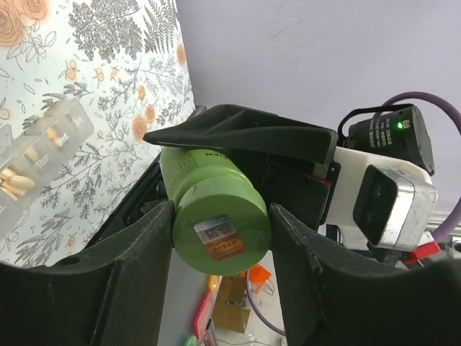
Width-wise, the green bottle at (x=221, y=227) comes in at 43 mm.
The depth at the green bottle at (x=221, y=227) is 134 mm.
